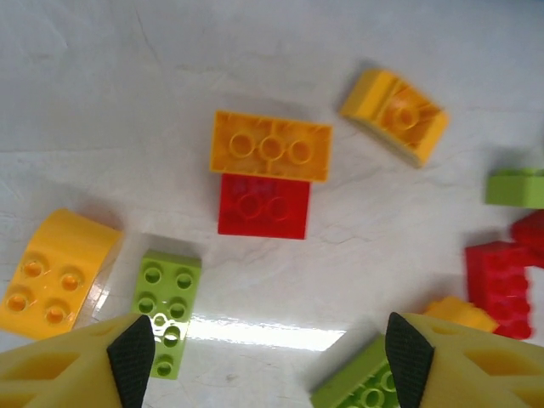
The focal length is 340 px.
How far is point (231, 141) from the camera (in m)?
0.172
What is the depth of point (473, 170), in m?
0.223
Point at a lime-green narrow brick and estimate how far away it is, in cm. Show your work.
Position in the image: (166, 310)
Opposite edges: (131, 307), (190, 320)
Size in pixels = sqrt((190 - 131)^2 + (320 - 307)^2) = 60 px
True size ≈ 3.1 cm
Depth = focal length * true size / size in pixels = 340 * 3.1 / 60 = 17.6 cm
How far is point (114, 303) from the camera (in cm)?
18.8
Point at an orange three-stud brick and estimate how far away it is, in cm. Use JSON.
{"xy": [270, 146], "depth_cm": 17.8}
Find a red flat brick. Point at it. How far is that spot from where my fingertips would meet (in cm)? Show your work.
Where the fingertips would meet: at (269, 331), depth ≈ 9.3 cm
Red flat brick: at (263, 206), depth ≈ 17.8 cm
Ahead = object depth - fingertip depth = 17.8 - 9.3 = 8.5 cm
Right of the fingertips ≈ -0.2 cm
Down from the fingertips ≈ -3.5 cm
Total distance = sqrt(ahead^2 + right^2 + down^2) = sqrt(8.5^2 + (-0.2)^2 + (-3.5)^2) = 9.2 cm
